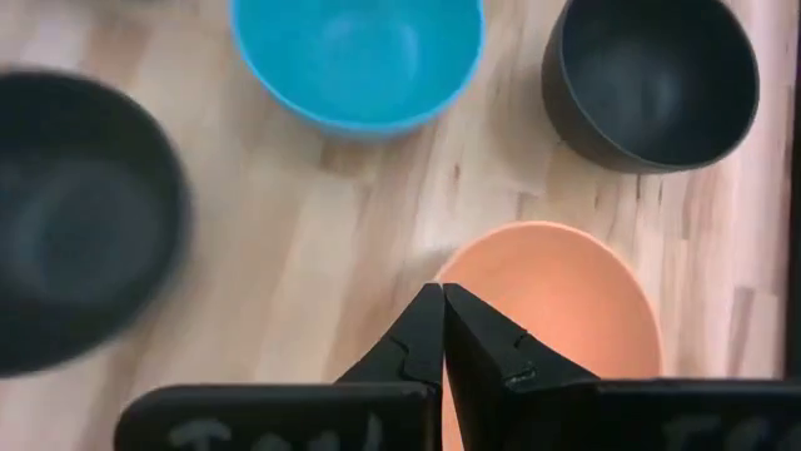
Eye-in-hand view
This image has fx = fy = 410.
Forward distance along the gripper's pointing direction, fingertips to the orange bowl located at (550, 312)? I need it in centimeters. 15.3 centimeters
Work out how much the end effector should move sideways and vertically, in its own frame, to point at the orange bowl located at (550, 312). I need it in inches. 3.7 inches right, 4.0 inches down
